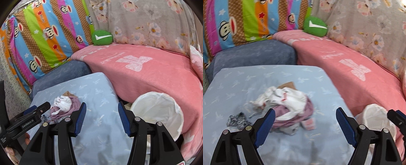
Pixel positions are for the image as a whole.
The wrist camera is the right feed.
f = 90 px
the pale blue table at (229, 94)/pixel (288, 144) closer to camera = pixel (288, 144)
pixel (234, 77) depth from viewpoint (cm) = 35.9
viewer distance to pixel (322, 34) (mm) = 1143
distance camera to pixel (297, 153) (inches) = 7.4
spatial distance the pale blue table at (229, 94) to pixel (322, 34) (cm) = 125.7
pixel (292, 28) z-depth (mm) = 1032
